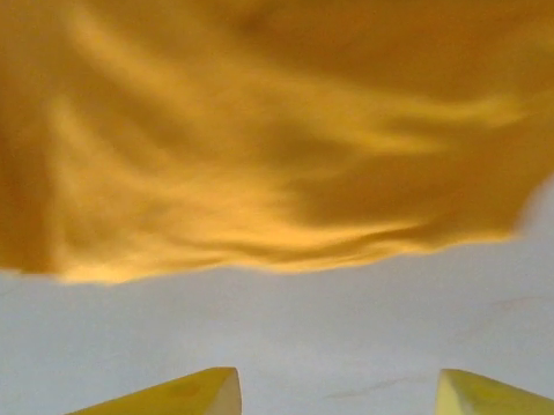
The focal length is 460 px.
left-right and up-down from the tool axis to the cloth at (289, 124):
left by 0.017 meters; up by 0.035 meters
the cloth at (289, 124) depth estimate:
0.153 meters
